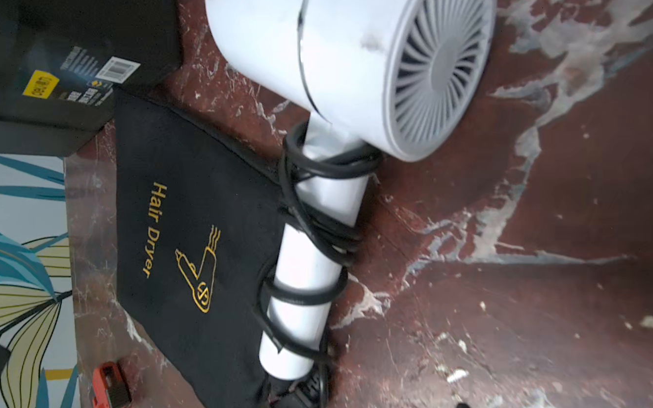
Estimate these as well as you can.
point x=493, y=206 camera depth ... 5.4in
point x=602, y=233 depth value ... 4.4in
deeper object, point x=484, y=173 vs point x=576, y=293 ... Point x=484, y=173
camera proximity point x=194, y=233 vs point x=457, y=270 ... Point x=457, y=270
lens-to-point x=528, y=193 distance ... 5.1in
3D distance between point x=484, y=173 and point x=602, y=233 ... 1.9in
